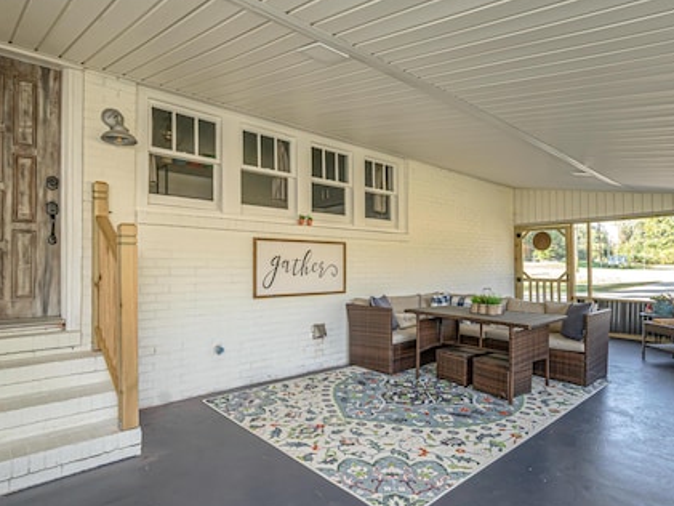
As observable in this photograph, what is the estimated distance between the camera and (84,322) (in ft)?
12.5

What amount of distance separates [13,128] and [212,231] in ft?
5.77

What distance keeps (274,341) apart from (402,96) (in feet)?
9.92

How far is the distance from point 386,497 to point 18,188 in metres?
3.67

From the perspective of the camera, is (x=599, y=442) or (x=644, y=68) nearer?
(x=644, y=68)

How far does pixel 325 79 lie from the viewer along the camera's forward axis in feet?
12.1

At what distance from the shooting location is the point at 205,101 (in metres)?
4.62

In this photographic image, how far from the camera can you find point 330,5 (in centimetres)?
249

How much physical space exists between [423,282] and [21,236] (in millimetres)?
5079

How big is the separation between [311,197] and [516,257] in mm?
5541

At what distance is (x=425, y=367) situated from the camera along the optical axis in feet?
17.7

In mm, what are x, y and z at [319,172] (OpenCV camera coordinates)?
(-193, -1051, 5663)

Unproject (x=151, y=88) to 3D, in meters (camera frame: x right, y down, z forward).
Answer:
(-1.74, -1.56, 4.33)

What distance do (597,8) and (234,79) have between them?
2857 millimetres

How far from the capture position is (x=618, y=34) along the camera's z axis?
7.49 feet

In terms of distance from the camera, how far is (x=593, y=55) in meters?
2.55

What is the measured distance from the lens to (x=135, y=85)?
423cm

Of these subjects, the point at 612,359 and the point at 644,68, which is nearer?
the point at 644,68

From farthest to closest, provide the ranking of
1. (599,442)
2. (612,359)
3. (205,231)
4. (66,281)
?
1. (612,359)
2. (205,231)
3. (66,281)
4. (599,442)

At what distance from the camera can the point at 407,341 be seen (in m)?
5.21

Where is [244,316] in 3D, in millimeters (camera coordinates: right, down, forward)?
(-999, 712, 4837)

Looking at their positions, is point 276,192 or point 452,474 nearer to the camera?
point 452,474

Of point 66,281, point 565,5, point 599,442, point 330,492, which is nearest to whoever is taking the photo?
point 565,5
